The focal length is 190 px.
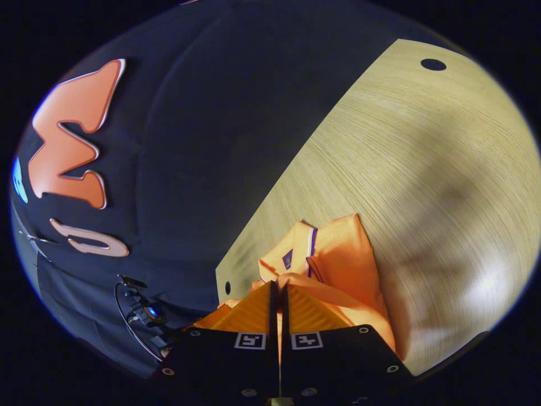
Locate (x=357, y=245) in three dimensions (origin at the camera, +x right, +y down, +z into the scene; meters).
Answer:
(0.103, 0.057, 0.194)

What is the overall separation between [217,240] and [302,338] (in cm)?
52.8

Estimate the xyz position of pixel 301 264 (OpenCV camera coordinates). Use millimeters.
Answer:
(48, 108, 264)

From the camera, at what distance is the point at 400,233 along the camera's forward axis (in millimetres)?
156

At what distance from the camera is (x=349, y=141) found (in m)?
0.257

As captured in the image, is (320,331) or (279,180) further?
(279,180)

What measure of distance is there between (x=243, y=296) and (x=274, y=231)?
0.231 meters

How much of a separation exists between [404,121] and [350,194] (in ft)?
0.480

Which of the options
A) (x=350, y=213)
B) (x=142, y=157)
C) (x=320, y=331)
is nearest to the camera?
(x=320, y=331)

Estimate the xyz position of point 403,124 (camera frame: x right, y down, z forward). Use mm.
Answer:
(176, -121, 170)

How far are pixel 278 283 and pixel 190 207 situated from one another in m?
0.347

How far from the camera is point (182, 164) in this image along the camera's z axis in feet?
1.026

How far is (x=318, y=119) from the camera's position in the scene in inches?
12.67

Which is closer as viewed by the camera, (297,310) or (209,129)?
(297,310)

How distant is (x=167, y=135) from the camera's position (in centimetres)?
25.5

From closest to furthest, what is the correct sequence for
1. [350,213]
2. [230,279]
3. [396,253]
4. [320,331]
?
1. [320,331]
2. [396,253]
3. [350,213]
4. [230,279]

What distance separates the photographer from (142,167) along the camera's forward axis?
281 mm

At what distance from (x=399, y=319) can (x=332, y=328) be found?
0.127 metres

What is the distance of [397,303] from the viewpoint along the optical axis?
12.8 centimetres

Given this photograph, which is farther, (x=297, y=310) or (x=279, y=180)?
(x=279, y=180)

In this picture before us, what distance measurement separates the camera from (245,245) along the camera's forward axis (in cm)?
48.1

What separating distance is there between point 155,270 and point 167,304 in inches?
10.98

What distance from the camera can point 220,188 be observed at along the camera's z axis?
395mm
